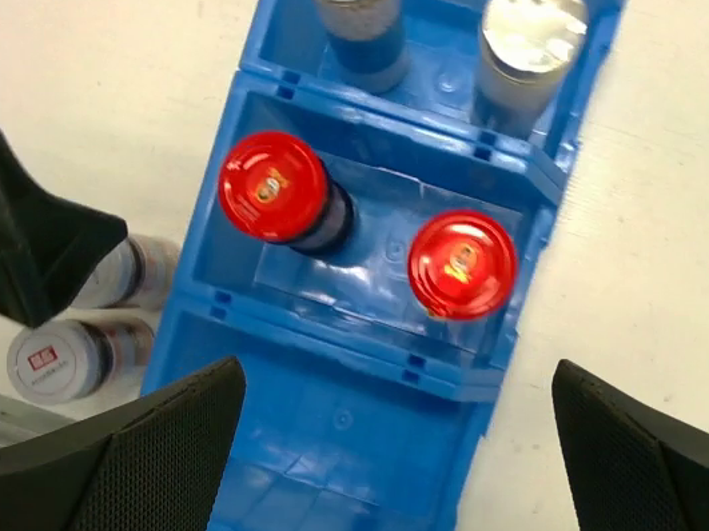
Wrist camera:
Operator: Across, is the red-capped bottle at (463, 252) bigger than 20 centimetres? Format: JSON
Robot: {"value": false}
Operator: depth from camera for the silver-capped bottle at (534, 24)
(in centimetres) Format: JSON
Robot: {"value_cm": 28.8}
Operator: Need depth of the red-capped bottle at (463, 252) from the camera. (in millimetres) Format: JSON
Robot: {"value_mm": 308}
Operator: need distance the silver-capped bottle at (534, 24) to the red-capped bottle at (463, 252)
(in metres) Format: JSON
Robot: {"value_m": 0.132}
